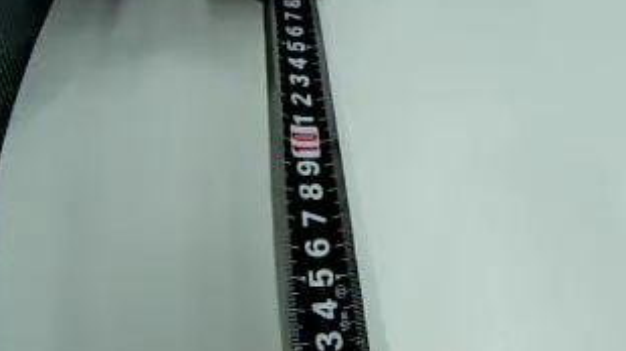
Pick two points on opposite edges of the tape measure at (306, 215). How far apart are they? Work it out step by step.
Real size ≈ 2.2 cm
Opposite edges: (276, 219), (348, 210)
Apparent size = √((348 − 276)² + (219 − 210)²) = 73 px
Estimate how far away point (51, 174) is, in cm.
16.7
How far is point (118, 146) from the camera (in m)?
0.171
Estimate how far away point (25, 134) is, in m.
0.179
